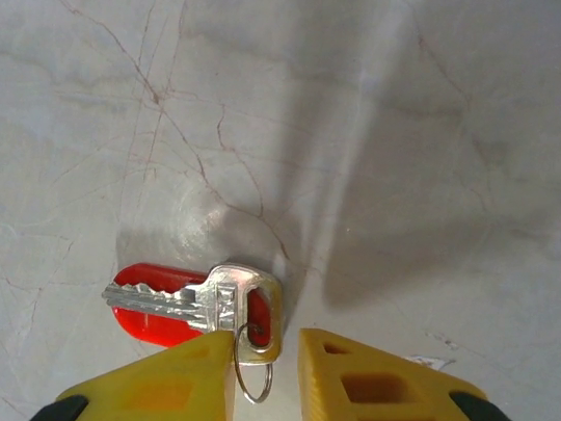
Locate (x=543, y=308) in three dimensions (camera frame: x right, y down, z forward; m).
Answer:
(0.051, 0.019, 0.082)

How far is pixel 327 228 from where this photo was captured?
94 mm

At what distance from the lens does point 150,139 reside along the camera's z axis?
4.13 inches

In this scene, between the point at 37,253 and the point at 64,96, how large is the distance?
2.00 inches

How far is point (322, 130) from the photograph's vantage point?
90mm

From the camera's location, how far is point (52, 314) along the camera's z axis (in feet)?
0.421

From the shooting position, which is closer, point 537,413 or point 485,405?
point 485,405

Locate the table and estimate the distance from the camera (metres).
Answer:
(399, 104), 0.084 metres

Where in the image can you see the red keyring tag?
[142,326]

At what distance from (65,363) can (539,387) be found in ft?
0.429

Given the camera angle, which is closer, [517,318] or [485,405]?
[485,405]

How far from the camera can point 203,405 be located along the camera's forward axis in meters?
0.063

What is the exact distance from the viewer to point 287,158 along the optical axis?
9.4cm

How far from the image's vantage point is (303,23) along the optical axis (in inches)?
3.43

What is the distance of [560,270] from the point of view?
0.080 meters

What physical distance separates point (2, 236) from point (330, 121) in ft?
0.376

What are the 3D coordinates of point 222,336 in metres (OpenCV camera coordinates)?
(-0.012, 0.027, 0.086)

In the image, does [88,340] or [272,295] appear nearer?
[272,295]

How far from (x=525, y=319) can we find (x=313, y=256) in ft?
0.145
